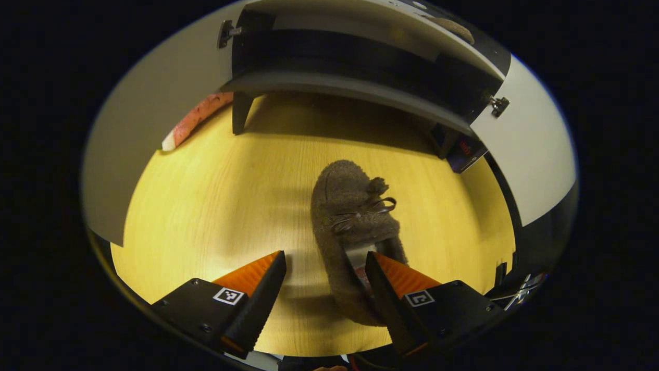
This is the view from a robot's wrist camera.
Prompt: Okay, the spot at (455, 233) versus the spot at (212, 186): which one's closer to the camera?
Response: The spot at (212, 186).

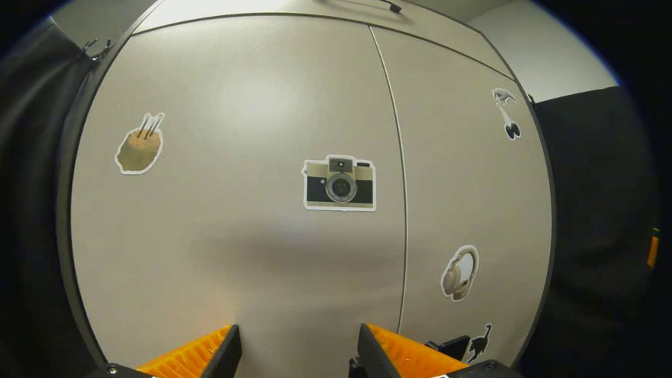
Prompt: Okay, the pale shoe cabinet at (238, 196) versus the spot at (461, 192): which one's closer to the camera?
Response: The pale shoe cabinet at (238, 196).

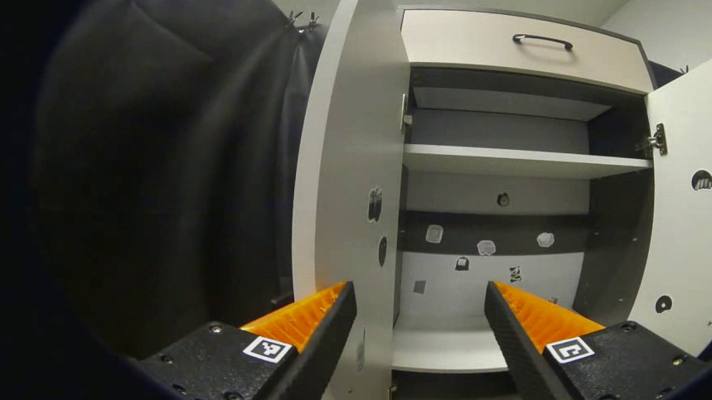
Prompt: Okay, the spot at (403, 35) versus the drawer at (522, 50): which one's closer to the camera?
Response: The drawer at (522, 50).

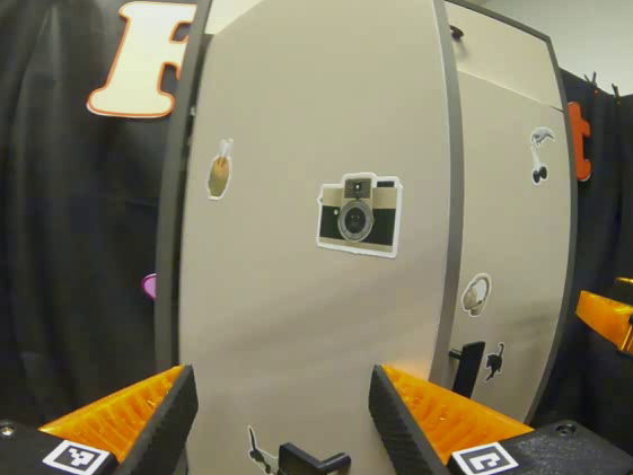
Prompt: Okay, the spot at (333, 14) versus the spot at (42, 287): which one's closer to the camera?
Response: The spot at (333, 14).

